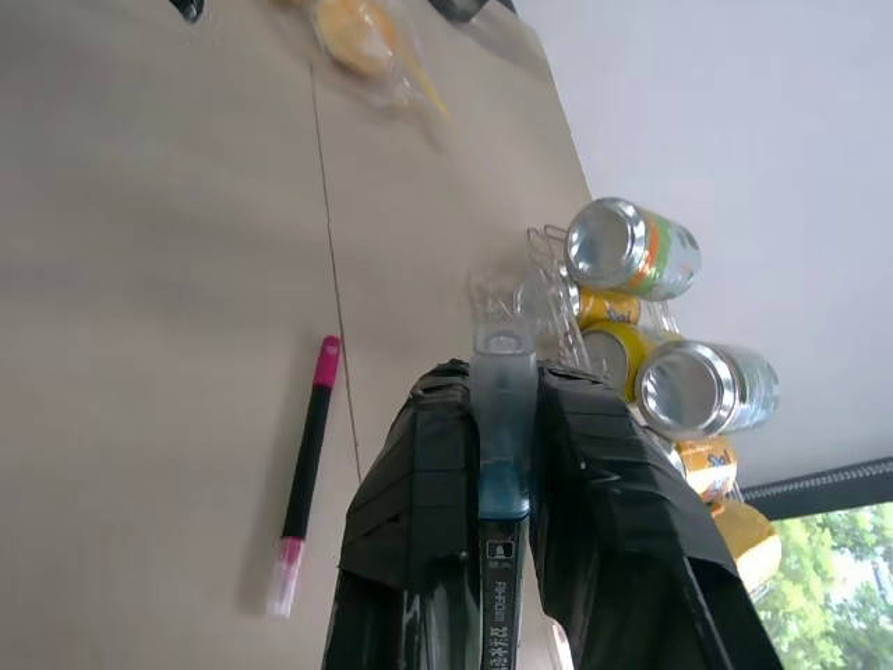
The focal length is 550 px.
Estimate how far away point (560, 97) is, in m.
0.801
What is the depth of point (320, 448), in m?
0.281
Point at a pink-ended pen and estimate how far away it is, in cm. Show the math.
Location: (286, 568)
Edge pixels: (277, 614), (335, 337)
Size in the image = sqrt((335 - 277)**2 + (614 - 337)**2) = 283 px
Real size ~ 14.2 cm
Distance from the camera = focal length * real size / size in the image = 550 * 14.2 / 283 = 27.6 cm
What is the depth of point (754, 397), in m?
0.342
